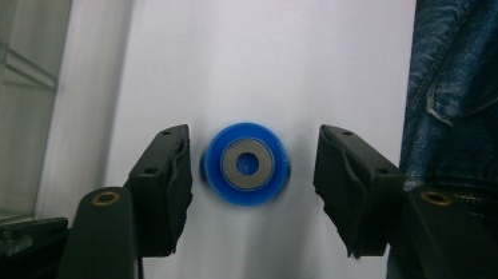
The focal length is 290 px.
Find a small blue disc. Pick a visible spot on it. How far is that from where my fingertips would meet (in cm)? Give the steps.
Where the fingertips would meet: at (247, 147), depth ≈ 10.8 cm
Small blue disc: at (246, 159), depth ≈ 10.5 cm
Forward = object depth − fingertip depth = 10.5 − 10.8 = -0.3 cm
Right of the fingertips ≈ -0.1 cm
Down from the fingertips ≈ 0.4 cm
Total distance = √(forward² + right² + down²) = √((-0.3)² + (-0.1)² + 0.4²) = 0.5 cm
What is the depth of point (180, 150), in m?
0.086
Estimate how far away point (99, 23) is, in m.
0.110
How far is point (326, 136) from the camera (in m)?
0.089
